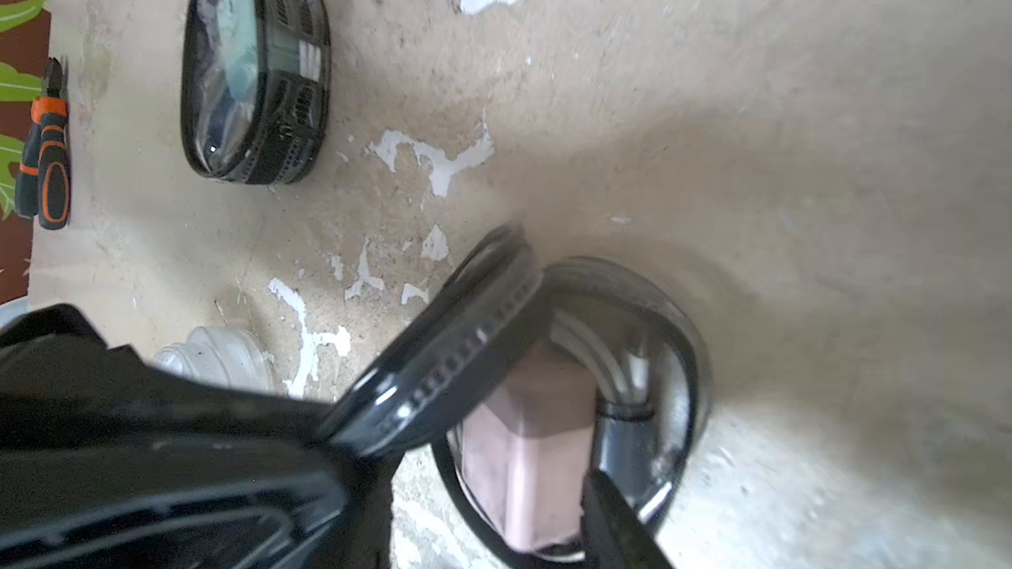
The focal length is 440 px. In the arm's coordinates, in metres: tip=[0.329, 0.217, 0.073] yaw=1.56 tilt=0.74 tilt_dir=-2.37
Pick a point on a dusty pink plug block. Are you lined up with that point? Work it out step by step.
Dusty pink plug block: at (526, 452)
Spot straight below the gripper: (537, 455)
Offset right in the picture ≈ -0.003 m
Offset up in the picture ≈ 0.000 m
Picture right, in the arm's axes = (cos(yaw), sin(yaw)) = (cos(1.56), sin(1.56)) = (0.011, 1.000)
Picture up, in the arm's axes = (-sin(yaw), cos(yaw)) = (-1.000, 0.011)
Move = offset right × picture right + offset up × picture up = -0.003 × (0.011, 1.000) + 0.000 × (-1.000, 0.011) = (0.000, -0.003) m
Target = tip + move = (0.329, 0.217) + (0.000, -0.003) = (0.329, 0.214) m
Length of the move = √(0.000² + (-0.003)²) = 0.003 m
Lined up (within 0.02 m)? 0.003 < 0.02, so yes
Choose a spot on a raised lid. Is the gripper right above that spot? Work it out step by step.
Raised lid: at (450, 359)
Spot straight below the gripper: (537, 455)
Offset right in the picture ≈ 0.005 m (measured in the arm's xy plane; from this camera angle, the point appears left of the landing spot)
Offset up in the picture ≈ 0.031 m
Picture right, in the arm's axes = (cos(yaw), sin(yaw)) = (cos(1.56), sin(1.56)) = (0.011, 1.000)
Picture up, in the arm's axes = (-sin(yaw), cos(yaw)) = (-1.000, 0.011)
Move = offset right × picture right + offset up × picture up = 0.005 × (0.011, 1.000) + 0.031 × (-1.000, 0.011) = (-0.031, 0.005) m
Target = tip + move = (0.329, 0.217) + (-0.031, 0.005) = (0.298, 0.222) m
Length of the move = √((-0.031)² + 0.005²) = 0.031 m
Lined up (within 0.02 m)? 0.031 ≥ 0.02, so no
